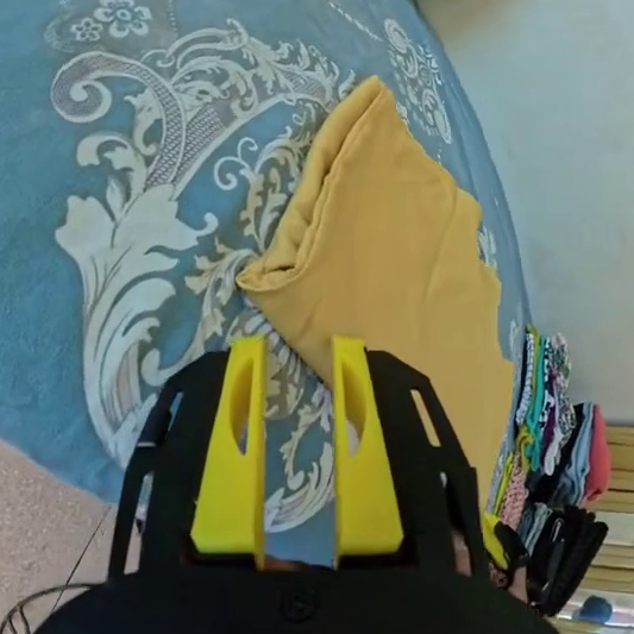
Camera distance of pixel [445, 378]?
41.8 centimetres
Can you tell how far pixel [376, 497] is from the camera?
6.7 centimetres
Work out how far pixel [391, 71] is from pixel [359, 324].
38.6 centimetres
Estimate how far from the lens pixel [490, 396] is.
58.9 centimetres
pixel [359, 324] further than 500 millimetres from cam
nope
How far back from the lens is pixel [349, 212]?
27.2 centimetres
